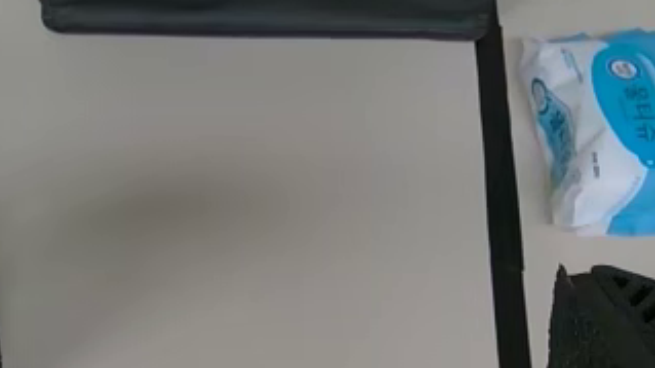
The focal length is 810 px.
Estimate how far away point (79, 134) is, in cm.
50.3
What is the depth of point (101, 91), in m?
0.517
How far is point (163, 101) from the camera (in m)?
0.513
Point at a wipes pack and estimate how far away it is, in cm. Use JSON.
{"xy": [629, 177], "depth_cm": 43.9}
